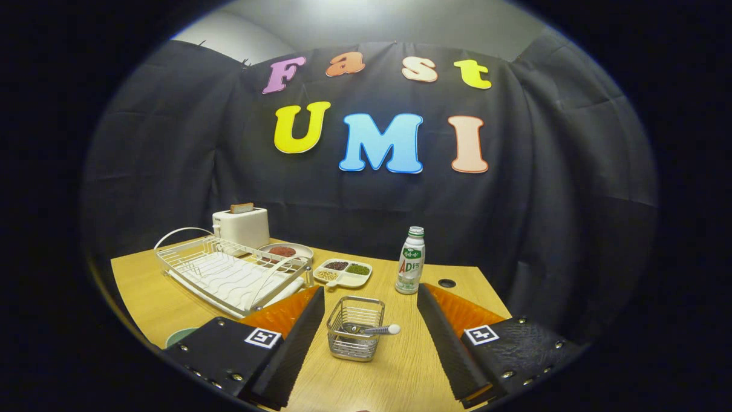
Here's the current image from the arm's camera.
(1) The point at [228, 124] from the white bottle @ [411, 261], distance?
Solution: 121.5 cm.
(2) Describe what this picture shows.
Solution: A fisheye view shows a two-fingered gripper over a wooden table with a wire basket, a dish rack, a toaster, a divided dish of food and a bottle, in front of a black curtain with colourful letters reading "Fast UMI".
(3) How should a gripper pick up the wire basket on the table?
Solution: Grip it gently by its sides and keep it level so that nothing inside falls out.
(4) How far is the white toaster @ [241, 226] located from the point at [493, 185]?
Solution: 96.2 cm.
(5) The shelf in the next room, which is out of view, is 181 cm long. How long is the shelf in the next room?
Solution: 181 cm
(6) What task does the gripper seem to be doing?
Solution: It seems to be reaching toward a small wire basket on a table, perhaps to pick up the basket or something in it.
